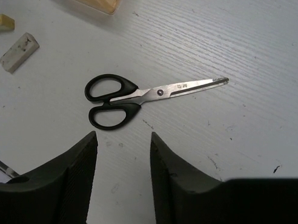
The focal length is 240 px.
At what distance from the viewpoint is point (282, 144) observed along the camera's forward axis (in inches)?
9.48

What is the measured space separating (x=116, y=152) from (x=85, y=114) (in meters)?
0.059

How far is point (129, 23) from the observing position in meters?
0.270

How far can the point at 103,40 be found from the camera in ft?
0.908

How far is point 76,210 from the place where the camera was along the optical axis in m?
0.089

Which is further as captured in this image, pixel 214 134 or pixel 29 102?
pixel 29 102

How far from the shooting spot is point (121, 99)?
0.270 meters

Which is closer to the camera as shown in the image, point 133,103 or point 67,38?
point 133,103

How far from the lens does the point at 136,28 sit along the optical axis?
269 mm

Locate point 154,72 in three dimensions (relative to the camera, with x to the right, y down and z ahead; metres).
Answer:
(0.005, -0.044, 0.265)

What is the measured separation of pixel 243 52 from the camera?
24.8cm

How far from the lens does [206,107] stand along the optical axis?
0.836ft

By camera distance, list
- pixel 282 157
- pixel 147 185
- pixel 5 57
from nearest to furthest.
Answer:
pixel 282 157 → pixel 147 185 → pixel 5 57

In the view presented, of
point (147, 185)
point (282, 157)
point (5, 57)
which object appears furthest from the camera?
point (5, 57)

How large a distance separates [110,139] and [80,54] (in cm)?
10.9

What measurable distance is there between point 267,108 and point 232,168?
70 mm

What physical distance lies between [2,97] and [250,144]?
1.014ft

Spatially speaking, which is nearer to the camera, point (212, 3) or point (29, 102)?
point (212, 3)

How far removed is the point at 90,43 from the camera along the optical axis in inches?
11.01

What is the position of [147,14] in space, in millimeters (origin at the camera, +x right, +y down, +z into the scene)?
(-1, -110, 266)

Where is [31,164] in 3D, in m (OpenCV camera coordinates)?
(-0.153, 0.067, 0.297)

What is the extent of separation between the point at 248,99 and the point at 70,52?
8.24 inches

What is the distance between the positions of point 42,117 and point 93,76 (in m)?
0.086
